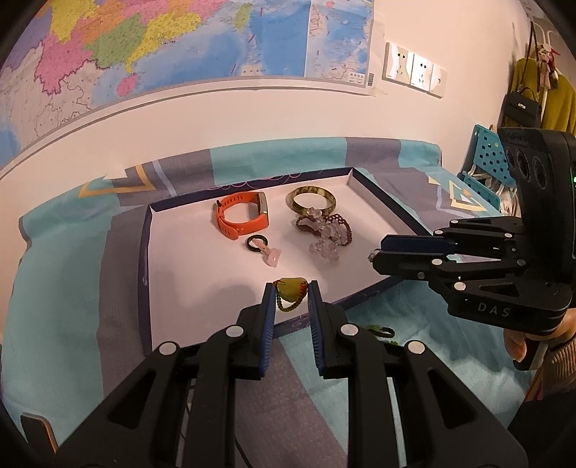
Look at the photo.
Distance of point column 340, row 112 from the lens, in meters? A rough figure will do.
0.37 meters
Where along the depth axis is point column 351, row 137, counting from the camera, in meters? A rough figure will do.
0.41 meters
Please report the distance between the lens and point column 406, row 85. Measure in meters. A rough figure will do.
0.37 meters
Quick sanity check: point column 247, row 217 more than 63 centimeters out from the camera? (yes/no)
no
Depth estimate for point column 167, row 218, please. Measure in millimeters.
244 millimeters
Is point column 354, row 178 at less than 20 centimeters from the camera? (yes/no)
no
